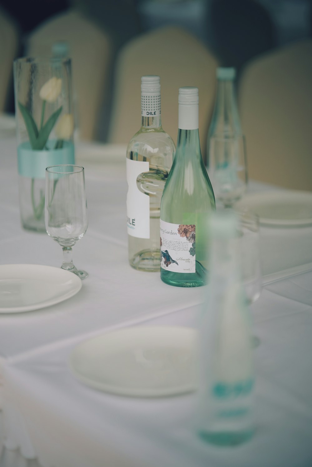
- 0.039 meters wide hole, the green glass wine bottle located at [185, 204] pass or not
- no
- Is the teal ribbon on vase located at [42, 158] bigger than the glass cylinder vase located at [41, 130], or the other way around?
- the glass cylinder vase
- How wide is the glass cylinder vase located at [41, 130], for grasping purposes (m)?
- 0.10 meters
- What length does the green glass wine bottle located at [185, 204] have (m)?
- 0.32 meters
